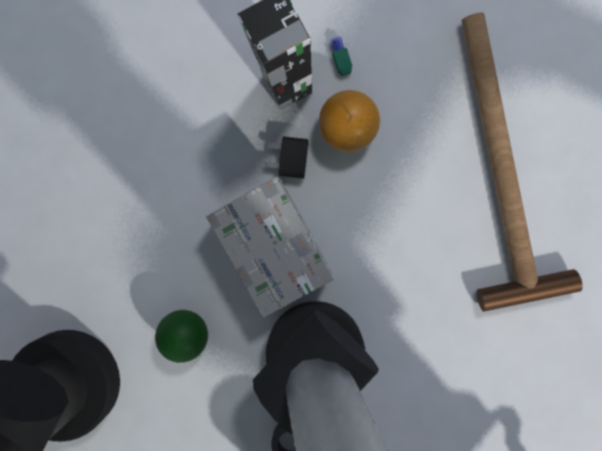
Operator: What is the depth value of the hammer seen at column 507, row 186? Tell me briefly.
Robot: I'd estimate 0.563 m.
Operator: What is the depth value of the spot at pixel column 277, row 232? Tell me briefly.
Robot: I'd estimate 0.524 m.
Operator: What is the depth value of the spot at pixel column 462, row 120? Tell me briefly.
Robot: I'd estimate 0.585 m.
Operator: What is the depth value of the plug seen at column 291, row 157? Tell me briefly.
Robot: I'd estimate 0.570 m.
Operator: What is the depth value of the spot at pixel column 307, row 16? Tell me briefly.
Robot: I'd estimate 0.585 m.
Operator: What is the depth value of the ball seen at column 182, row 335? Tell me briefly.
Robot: I'd estimate 0.548 m.
